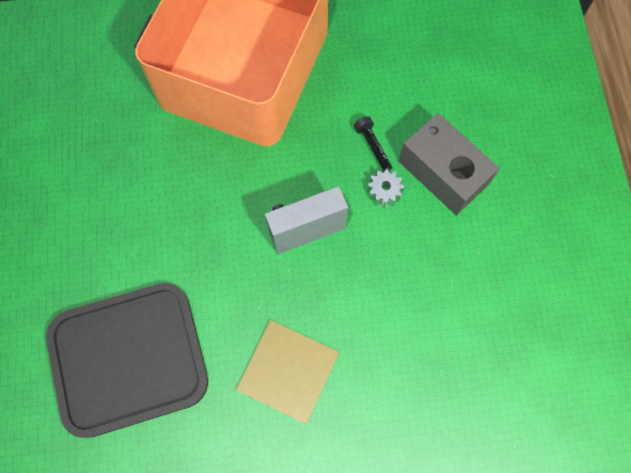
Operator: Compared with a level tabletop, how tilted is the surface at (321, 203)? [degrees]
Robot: 0
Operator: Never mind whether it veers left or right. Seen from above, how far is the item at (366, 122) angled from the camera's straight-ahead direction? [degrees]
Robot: 25
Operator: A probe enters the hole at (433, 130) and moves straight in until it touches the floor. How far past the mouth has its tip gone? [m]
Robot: 0.006
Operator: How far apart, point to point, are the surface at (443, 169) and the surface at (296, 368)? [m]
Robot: 0.268
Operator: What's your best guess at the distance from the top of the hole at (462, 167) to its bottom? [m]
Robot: 0.042
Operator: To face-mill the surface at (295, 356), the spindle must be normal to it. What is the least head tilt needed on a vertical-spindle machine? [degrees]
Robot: 0
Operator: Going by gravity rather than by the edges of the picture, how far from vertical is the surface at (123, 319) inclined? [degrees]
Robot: 90
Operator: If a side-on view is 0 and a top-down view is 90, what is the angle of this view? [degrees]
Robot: 73
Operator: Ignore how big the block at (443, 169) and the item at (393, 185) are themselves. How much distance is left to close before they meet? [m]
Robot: 0.019
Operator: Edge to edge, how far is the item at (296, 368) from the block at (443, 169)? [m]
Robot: 0.207
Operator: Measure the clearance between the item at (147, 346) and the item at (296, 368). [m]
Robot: 0.031
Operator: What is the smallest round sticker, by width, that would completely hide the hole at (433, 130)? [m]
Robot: 0.011
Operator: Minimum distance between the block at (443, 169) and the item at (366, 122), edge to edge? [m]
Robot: 0.012
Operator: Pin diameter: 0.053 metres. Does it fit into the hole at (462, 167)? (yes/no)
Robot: no
